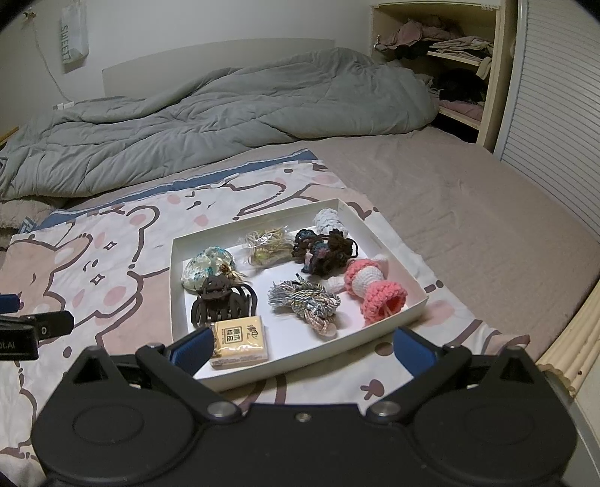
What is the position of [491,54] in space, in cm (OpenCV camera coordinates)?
(70.9, -79.1, 67.0)

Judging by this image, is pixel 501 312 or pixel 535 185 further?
pixel 535 185

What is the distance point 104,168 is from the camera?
674mm

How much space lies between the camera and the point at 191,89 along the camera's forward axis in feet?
3.080

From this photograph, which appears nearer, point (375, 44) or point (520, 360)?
point (520, 360)

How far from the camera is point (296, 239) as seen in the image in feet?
1.435

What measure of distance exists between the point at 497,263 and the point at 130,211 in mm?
827

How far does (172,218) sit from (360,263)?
1.390 feet

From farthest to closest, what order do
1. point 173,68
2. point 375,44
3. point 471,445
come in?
point 375,44 > point 173,68 > point 471,445

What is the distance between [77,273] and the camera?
440 millimetres

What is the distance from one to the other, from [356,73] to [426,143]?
1.547ft

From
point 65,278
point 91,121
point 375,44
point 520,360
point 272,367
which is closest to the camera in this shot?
point 520,360

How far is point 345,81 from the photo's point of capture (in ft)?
3.278

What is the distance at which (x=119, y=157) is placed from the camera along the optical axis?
69.6cm

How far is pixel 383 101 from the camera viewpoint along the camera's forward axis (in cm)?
94.9

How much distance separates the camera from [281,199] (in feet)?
1.967

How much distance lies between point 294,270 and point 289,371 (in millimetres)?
175

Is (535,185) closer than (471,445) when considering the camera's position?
No

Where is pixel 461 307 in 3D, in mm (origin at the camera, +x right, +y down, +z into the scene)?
(223, 66, 354)

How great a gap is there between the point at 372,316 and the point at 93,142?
1.018m

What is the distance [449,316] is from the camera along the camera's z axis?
1.133ft

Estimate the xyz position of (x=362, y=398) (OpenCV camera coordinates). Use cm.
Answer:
(6.4, 15.4, 28.5)

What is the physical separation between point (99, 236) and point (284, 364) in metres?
0.538
